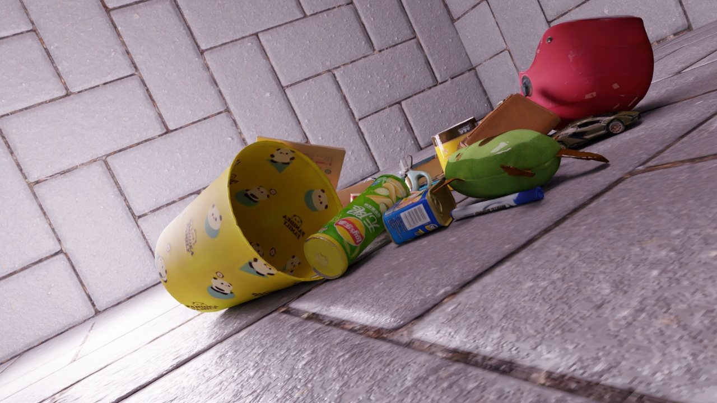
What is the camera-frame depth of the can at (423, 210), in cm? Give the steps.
Edge pixels: (388, 232), (453, 196)
Actual size parallel to the image plane ≈ 11.0 cm
Size in the image = √((453 − 388)² + (232 − 196)²) = 74 px
Focal length ≈ 510 px
Depth = focal length × actual size / size in the image = 510 × 11.0 / 74 = 75.8 cm
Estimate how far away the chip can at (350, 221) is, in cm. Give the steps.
Edge pixels: (312, 270), (403, 179)
Actual size parallel to the image plane ≈ 19.9 cm
Size in the image = √((403 − 312)² + (270 − 179)²) = 129 px
Depth = focal length × actual size / size in the image = 510 × 19.9 / 129 = 78.7 cm
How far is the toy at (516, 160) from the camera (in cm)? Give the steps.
Edge pixels: (462, 194), (595, 153)
Actual size parallel to the image plane ≈ 19.3 cm
Size in the image = √((595 − 462)² + (194 − 153)²) = 139 px
Depth = focal length × actual size / size in the image = 510 × 19.3 / 139 = 70.8 cm
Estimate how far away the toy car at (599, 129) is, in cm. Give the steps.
Edge pixels: (554, 140), (640, 113)
Actual size parallel to the image plane ≈ 14.4 cm
Size in the image = √((640 − 554)² + (140 − 113)²) = 90 px
Depth = focal length × actual size / size in the image = 510 × 14.4 / 90 = 81.6 cm
